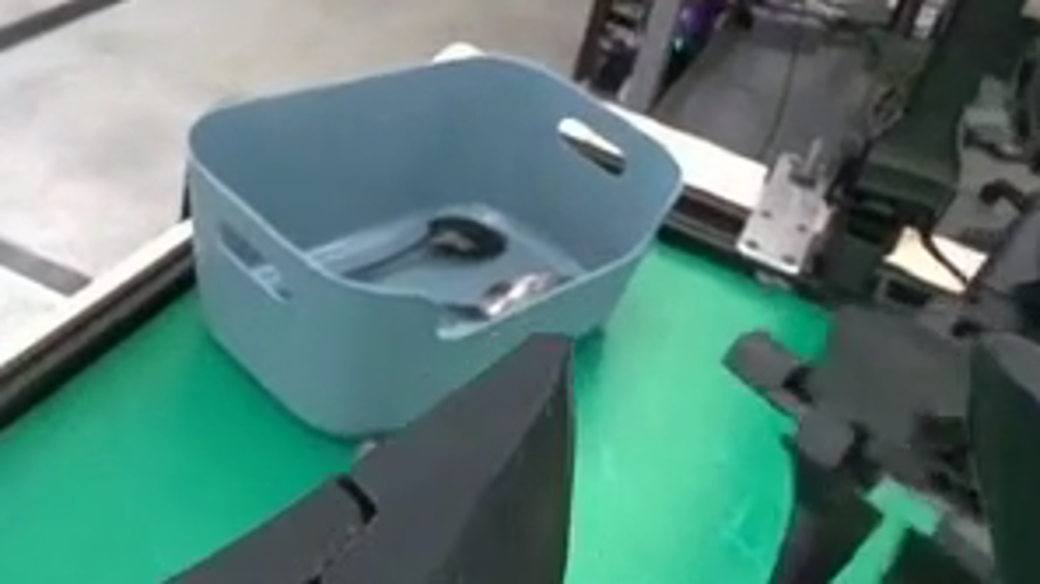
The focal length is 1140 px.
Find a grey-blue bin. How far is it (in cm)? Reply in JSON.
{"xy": [327, 162], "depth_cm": 69.0}
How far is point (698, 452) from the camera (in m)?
0.668
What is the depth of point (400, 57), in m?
2.715
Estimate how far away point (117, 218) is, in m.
1.935
